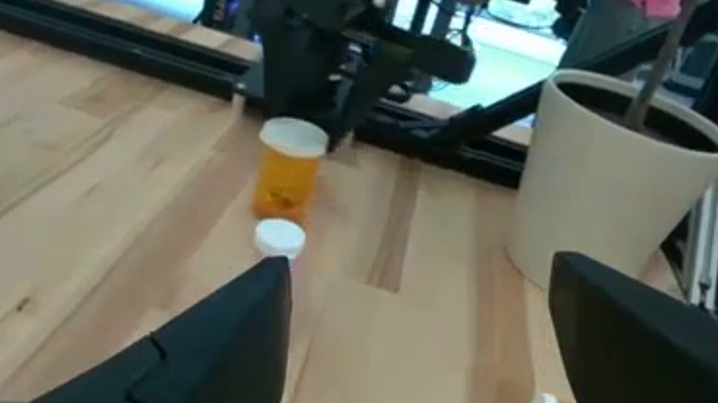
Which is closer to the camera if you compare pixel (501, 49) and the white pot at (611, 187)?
Going with the white pot at (611, 187).
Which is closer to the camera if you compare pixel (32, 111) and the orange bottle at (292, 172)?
Going with the orange bottle at (292, 172).
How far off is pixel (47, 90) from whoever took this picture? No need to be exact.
About 21 inches from the camera.
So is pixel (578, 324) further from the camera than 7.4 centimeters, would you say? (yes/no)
Yes.
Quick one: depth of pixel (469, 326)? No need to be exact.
Somewhere near 16 inches.
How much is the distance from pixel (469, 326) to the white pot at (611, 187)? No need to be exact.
Approximately 5 inches.
